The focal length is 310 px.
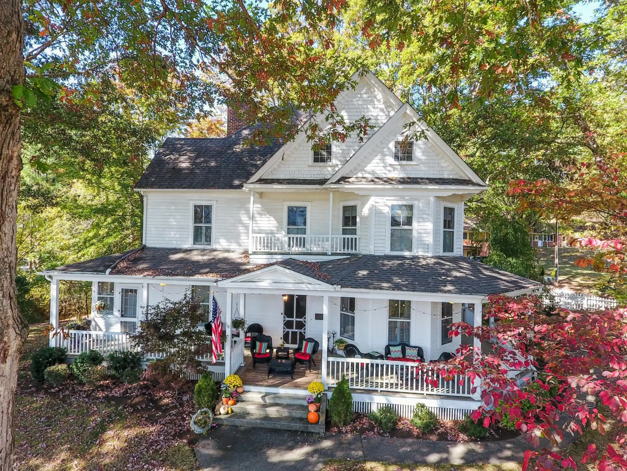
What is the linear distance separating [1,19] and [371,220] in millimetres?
10518

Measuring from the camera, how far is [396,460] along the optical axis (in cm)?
736

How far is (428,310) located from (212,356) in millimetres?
7847

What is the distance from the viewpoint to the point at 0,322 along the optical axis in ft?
10.8

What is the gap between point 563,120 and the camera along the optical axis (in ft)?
51.6

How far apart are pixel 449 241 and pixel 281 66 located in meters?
8.86

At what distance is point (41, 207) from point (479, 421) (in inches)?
924

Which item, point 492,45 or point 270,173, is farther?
point 270,173

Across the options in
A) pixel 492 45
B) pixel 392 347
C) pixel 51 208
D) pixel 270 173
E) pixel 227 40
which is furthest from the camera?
pixel 51 208

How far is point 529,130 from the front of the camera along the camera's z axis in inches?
601

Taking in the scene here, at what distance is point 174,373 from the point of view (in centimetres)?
974

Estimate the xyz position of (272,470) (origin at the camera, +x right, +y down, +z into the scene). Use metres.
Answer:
(-0.91, 5.24, 6.95)

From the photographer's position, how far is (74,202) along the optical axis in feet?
65.2

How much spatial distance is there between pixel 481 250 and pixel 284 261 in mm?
22795

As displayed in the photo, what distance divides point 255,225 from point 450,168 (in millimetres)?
8374

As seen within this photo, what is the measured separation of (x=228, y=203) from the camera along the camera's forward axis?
14148 mm

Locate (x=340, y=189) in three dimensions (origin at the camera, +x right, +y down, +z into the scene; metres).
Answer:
(1.05, -1.78, 11.94)

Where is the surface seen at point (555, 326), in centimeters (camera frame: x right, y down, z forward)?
(406, 152, 521)

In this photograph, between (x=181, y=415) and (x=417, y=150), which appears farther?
(x=417, y=150)

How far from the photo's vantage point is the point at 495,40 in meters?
5.63

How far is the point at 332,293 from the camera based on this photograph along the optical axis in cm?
973

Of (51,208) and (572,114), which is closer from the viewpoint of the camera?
(572,114)

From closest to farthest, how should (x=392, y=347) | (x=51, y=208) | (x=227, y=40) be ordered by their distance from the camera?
(x=227, y=40)
(x=392, y=347)
(x=51, y=208)
